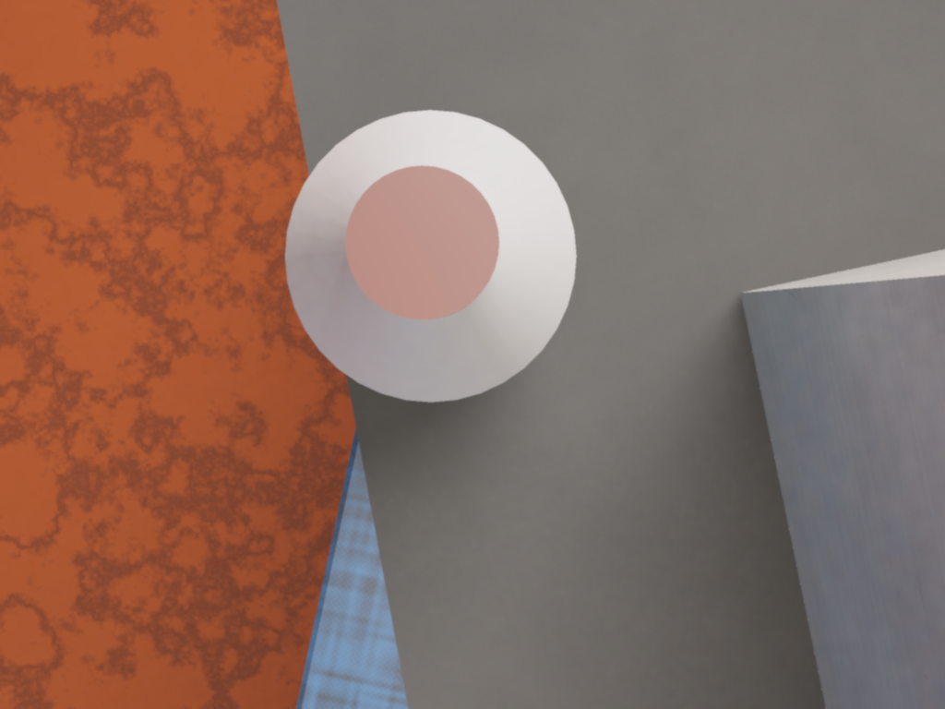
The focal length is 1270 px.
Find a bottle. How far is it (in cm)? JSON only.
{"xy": [430, 256], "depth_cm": 24.6}
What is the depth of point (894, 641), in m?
0.338
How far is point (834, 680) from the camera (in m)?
0.417
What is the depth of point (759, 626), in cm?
43.8
